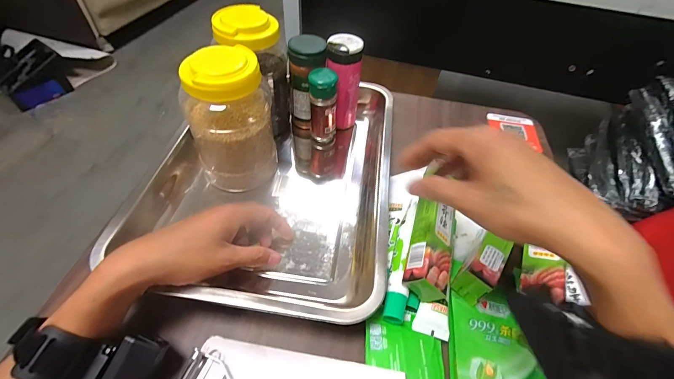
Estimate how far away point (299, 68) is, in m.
0.454
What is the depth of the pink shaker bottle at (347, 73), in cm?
47.7
